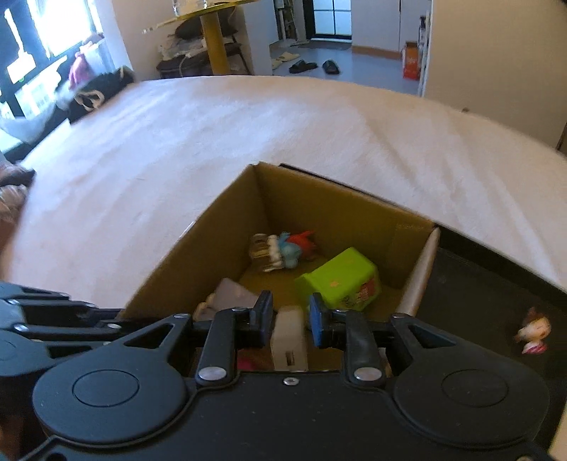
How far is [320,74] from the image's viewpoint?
164.4cm

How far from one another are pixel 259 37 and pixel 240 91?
1230mm

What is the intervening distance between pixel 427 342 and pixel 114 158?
1.938ft

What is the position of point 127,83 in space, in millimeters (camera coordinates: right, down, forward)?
(-705, -658, 843)

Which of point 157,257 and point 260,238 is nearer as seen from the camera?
point 260,238

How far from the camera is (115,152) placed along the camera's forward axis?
0.465 m

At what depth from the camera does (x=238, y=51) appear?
1.288m

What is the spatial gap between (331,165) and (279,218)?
0.149m

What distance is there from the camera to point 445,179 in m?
0.316

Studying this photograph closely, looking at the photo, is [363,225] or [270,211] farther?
[270,211]

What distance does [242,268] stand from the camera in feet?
0.776

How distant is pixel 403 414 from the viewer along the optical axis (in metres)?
0.041

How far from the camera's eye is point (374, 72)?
1.645 metres

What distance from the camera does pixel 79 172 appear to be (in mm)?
446

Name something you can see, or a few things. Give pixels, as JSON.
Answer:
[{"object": "small doll figurine", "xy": [533, 335]}]

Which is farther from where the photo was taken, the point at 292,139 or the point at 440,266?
the point at 292,139

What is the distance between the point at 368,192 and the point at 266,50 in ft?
5.520

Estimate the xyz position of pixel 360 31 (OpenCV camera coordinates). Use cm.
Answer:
(63.3, -183.2, 180.0)
